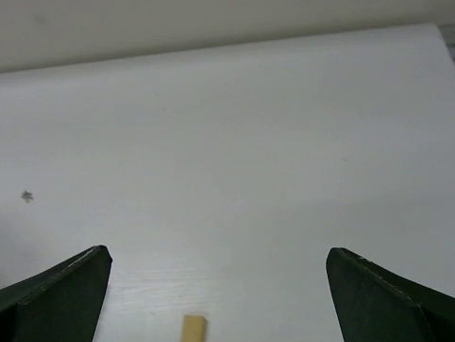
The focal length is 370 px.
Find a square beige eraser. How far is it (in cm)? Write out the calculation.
Position in the image: (195, 324)
Opposite edges: (181, 330), (205, 333)
Size in pixels = sqrt((205 - 181)^2 + (333 - 330)^2) = 24 px
True size ≈ 2.6 cm
Depth = focal length * true size / size in pixels = 370 * 2.6 / 24 = 40.1 cm
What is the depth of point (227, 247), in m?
0.437
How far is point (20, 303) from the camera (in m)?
0.088
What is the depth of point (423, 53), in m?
0.540
